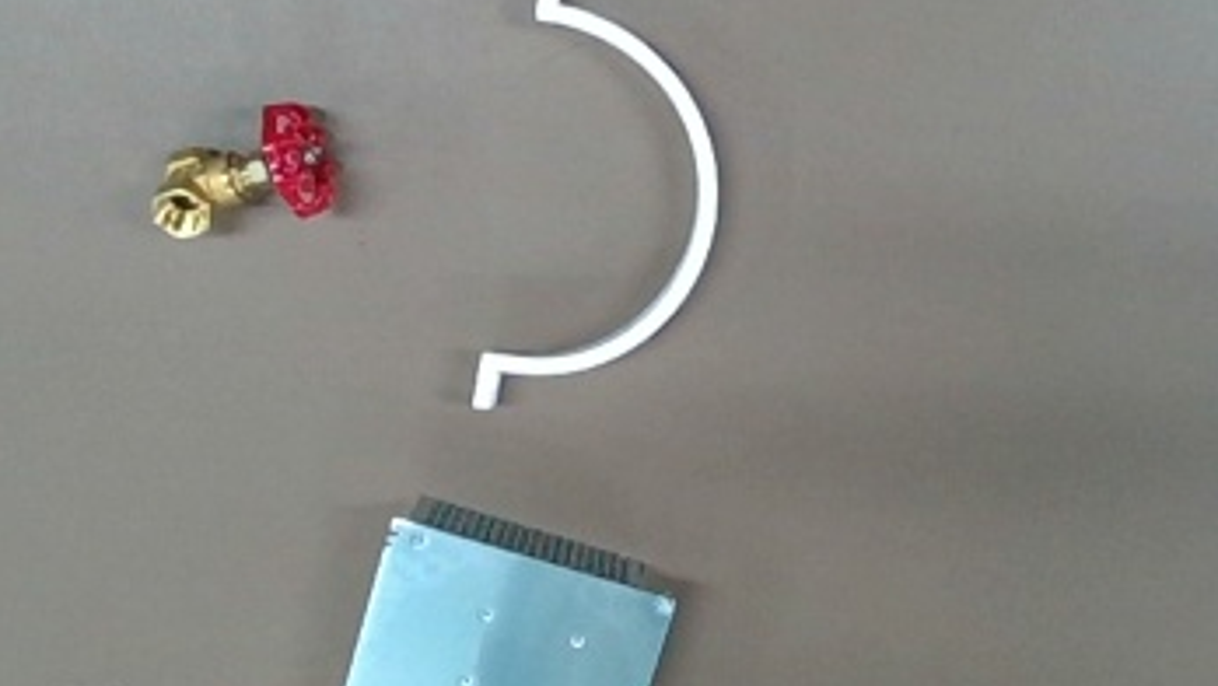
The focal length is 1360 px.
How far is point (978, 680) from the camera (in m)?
0.639
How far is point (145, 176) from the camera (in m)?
0.614
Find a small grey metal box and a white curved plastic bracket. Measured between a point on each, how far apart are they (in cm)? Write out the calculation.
Small grey metal box: at (509, 645), depth ≈ 60.2 cm
White curved plastic bracket: at (554, 8), depth ≈ 58.3 cm
Gap in the image plane ≈ 28.0 cm
Depth gap = 60.2 - 58.3 = 1.9 cm
Distance = sqrt(gap in the image plane^2 + depth gap^2) = sqrt(28.0^2 + 1.9^2) = 28.1 cm
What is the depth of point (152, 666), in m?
0.645
